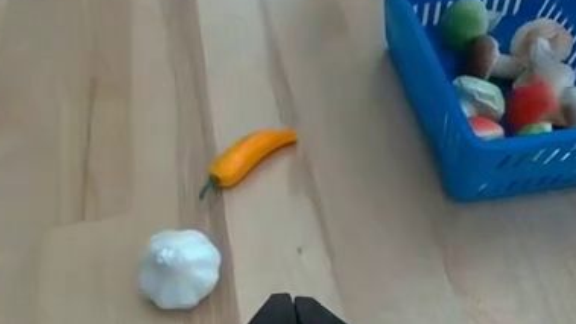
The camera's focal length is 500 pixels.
<question>Imagine wiping the image blank with a sideways stroke beginning at the right border. Does the garlic bulb vanish ahead of the centre point?</question>
<answer>No.</answer>
<question>If the camera swivels sideways, in which direction, left or right, does the garlic bulb get centred before it is lost?</question>
<answer>Left.</answer>
